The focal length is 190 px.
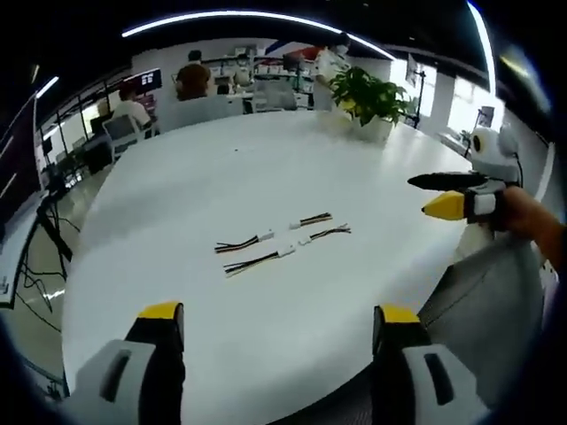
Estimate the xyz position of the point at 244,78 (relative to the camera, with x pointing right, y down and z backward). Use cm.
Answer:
(-92.0, -347.3, -356.1)

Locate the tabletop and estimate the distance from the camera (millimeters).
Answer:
(177, 187), 394 millimeters

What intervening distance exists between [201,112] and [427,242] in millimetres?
1201

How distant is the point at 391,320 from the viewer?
0.078 meters

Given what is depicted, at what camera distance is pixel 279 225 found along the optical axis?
30.6 cm

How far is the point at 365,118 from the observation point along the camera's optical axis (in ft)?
2.012

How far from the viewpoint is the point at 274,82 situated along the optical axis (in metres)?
2.309

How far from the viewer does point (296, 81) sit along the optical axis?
153.90 inches

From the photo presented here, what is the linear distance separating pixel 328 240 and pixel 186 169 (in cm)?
41.9

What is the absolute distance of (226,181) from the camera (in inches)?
16.10

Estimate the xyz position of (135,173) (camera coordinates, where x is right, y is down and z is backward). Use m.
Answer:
(-0.485, -0.155, -0.469)

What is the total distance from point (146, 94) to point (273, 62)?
11.264ft

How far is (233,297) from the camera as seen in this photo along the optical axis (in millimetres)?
211

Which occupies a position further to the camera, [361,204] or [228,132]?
[228,132]

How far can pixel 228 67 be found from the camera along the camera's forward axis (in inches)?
138.03

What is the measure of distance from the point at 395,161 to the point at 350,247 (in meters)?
0.481

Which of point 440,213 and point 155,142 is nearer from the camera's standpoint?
point 440,213

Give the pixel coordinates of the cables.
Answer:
(285, 252)

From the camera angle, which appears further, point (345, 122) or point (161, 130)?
point (161, 130)
